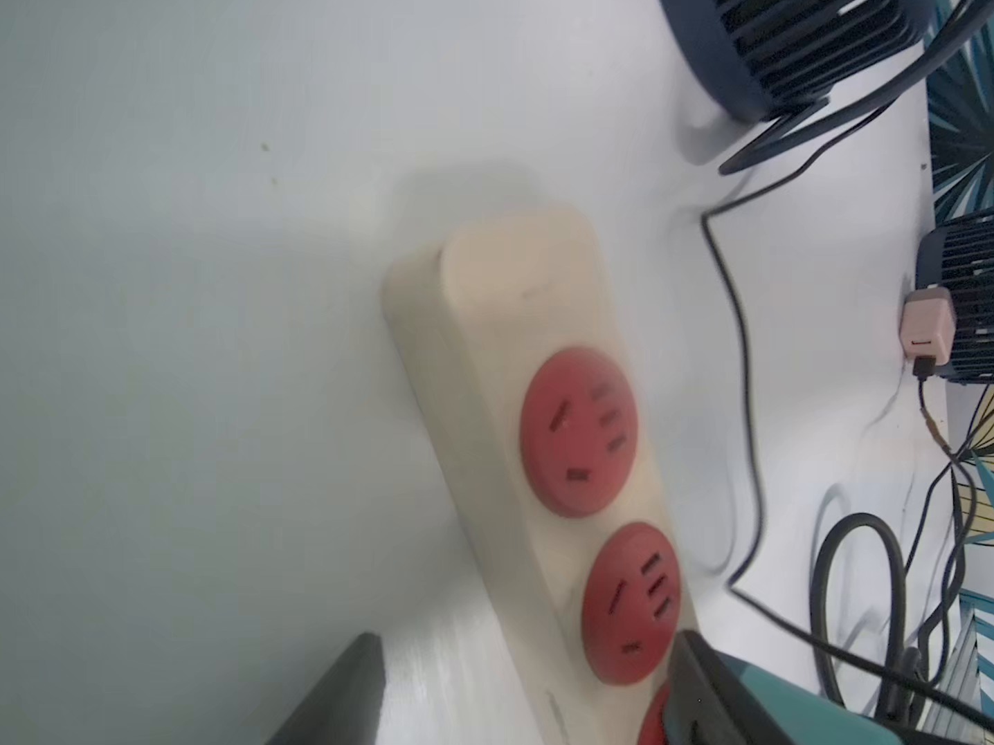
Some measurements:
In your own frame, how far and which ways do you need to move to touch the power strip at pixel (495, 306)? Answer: In the tool frame, the power strip at pixel (495, 306) is offset from the fingertips by 6 mm left, 59 mm up and 28 mm forward.
